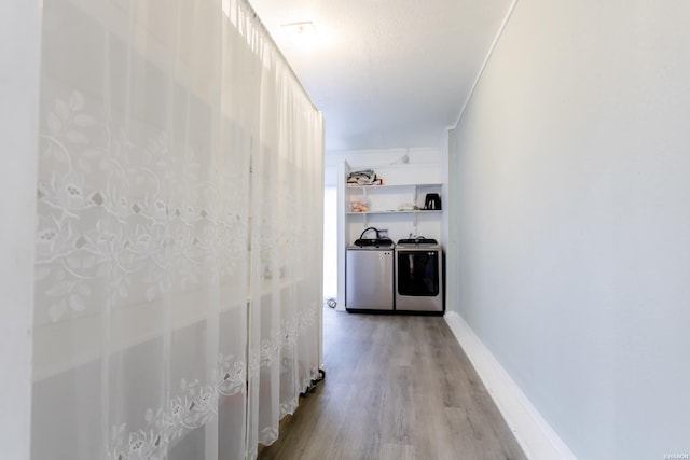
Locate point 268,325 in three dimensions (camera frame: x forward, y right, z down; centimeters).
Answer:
(142, -35, 44)

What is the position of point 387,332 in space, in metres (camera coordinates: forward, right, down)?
(3.42, 0.47, 1.14)

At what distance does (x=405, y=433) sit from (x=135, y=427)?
1293 mm

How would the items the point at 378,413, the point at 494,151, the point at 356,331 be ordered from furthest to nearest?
1. the point at 356,331
2. the point at 494,151
3. the point at 378,413

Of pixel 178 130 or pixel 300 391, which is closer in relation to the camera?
pixel 178 130

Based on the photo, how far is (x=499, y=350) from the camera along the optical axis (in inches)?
86.2

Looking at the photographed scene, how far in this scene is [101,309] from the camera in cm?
65

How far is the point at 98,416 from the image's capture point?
65cm

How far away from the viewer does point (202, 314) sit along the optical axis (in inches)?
37.6

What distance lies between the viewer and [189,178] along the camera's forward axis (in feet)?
2.94

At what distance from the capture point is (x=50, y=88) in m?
0.55

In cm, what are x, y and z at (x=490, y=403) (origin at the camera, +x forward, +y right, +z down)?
(185, 87, 104)

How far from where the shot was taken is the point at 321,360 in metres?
2.32

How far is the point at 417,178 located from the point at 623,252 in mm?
3919

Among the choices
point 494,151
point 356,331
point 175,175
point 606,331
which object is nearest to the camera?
point 175,175

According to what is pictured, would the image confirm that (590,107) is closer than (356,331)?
Yes

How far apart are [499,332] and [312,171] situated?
1.74 metres

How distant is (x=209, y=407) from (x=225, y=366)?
0.14 m

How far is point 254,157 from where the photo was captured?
1276 mm

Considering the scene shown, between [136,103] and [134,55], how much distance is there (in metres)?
0.11

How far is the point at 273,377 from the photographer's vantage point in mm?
1414

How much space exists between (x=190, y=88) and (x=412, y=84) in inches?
94.1

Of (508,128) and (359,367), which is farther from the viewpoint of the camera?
(359,367)
